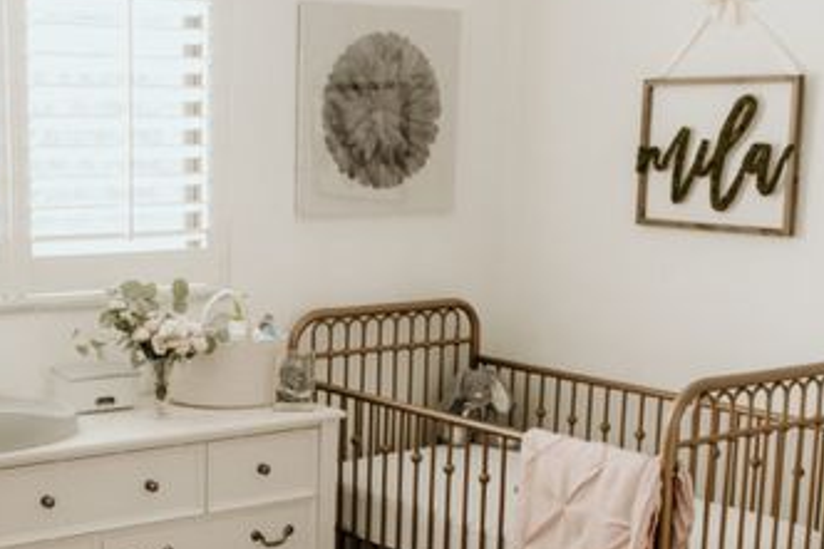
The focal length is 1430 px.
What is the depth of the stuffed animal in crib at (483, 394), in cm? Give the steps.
Edge pixels: (445, 404), (513, 404)
Real size: about 20.8 cm
Apparent size = 513 - 445 = 68 px
Depth = focal length * real size / apparent size = 1430 * 20.8 / 68 = 437.4 cm
